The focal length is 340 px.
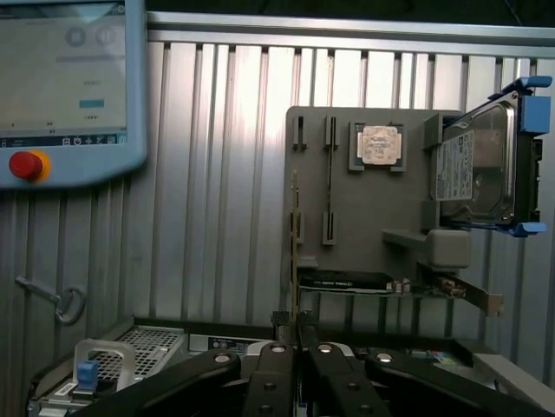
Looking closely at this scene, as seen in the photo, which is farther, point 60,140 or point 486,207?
point 60,140

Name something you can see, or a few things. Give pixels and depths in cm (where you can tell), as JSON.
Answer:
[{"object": "ram", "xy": [295, 261]}, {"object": "key", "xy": [62, 304], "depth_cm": 41.3}, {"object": "teach pendant", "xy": [61, 87], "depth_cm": 38.6}]

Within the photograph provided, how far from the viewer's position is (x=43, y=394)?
0.839 ft

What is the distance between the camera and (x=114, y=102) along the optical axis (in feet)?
1.256

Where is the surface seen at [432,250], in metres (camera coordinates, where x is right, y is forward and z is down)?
(0.122, 0.266, 0.030)

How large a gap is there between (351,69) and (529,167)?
0.756 feet

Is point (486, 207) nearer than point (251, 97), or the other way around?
point (486, 207)

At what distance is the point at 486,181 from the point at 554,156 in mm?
202

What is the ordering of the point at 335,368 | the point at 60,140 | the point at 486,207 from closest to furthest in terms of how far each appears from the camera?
the point at 335,368 → the point at 486,207 → the point at 60,140

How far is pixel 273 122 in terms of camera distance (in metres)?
0.408

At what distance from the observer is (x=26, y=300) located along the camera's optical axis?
416 millimetres

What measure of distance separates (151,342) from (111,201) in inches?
6.82

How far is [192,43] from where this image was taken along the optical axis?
0.414 m

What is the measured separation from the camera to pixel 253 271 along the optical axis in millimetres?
407

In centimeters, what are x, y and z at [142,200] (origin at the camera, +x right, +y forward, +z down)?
(-16.2, 41.3, -1.5)

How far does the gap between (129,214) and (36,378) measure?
201 mm

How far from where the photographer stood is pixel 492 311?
0.279 m

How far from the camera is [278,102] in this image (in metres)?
0.408
